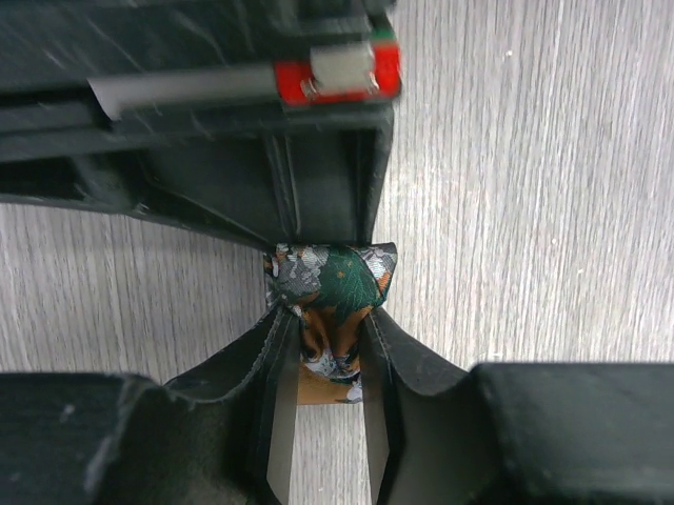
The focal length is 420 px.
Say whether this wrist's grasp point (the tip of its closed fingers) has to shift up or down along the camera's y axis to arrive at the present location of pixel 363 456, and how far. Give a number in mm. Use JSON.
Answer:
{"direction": "down", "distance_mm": 69}

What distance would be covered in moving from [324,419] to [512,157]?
0.13m

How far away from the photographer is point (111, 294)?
0.15 m

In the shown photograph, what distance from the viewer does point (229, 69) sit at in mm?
61

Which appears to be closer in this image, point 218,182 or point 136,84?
point 136,84

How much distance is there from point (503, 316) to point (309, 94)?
14.1cm

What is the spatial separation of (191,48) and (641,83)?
0.18 metres

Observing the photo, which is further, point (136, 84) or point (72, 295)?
point (72, 295)

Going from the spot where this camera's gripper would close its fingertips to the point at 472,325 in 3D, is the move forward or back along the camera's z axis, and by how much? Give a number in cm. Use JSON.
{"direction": "forward", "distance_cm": 2.3}

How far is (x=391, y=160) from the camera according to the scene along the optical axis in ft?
0.51

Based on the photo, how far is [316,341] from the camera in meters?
0.12

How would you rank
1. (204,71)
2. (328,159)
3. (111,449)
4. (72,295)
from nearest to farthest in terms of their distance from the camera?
(111,449) → (204,71) → (328,159) → (72,295)

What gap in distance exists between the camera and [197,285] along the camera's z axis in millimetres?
156

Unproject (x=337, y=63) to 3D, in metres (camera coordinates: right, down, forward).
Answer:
(0.000, -0.028, 0.061)

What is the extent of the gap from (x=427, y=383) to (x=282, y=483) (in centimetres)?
4.9

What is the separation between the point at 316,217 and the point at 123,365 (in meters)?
0.10

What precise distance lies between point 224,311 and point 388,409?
10.4 centimetres

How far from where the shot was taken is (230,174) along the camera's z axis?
10.2 cm

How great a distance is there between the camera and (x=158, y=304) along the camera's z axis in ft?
0.51

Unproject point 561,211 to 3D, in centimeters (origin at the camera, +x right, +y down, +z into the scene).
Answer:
(9.1, -1.7, 16.7)

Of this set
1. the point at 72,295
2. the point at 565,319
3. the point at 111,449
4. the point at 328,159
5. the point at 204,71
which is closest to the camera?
the point at 111,449

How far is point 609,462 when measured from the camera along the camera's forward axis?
30 millimetres

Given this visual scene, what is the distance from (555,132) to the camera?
161 mm

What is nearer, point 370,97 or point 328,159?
point 370,97

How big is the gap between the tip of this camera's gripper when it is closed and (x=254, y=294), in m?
0.03

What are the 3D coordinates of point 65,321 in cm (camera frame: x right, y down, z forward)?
(-10.2, 2.5, 15.4)

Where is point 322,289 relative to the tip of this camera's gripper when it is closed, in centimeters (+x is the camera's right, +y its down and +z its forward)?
(-0.1, -0.8, -3.3)
